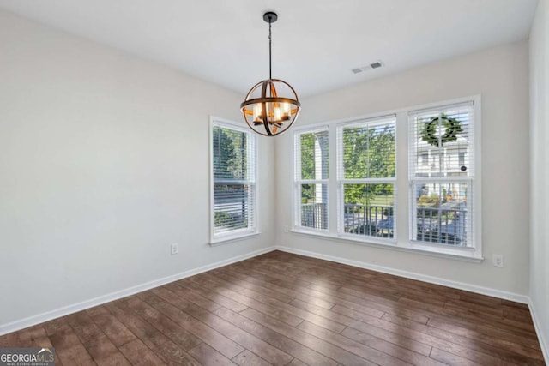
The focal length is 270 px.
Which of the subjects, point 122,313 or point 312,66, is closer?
point 122,313

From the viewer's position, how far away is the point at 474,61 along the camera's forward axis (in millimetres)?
3119

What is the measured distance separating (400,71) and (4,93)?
4244 millimetres

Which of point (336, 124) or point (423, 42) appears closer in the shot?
point (423, 42)

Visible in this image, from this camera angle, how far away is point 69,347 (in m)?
2.15

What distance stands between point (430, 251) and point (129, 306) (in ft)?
11.5

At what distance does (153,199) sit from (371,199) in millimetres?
2991

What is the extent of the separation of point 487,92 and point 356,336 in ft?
9.66

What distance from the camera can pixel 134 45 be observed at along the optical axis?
295 cm

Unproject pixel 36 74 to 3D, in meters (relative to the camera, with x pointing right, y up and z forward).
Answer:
(-2.19, 1.00, 2.52)

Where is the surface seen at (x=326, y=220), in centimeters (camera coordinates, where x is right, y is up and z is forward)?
(86, -62, 452)

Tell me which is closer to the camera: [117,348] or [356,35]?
[117,348]

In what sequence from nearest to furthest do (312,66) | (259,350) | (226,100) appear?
1. (259,350)
2. (312,66)
3. (226,100)

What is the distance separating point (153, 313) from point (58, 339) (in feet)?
2.39

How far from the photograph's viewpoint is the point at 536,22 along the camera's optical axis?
2.37 meters

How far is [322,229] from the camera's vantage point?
15.0 ft

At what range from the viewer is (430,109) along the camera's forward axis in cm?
341

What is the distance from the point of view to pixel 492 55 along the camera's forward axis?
3.01 metres

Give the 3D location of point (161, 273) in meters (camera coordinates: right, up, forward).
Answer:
(-1.43, -1.15, 3.47)

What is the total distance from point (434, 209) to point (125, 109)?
12.8 ft

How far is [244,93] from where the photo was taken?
452 centimetres

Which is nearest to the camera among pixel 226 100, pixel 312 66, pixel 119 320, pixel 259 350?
pixel 259 350

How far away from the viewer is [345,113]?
421 centimetres
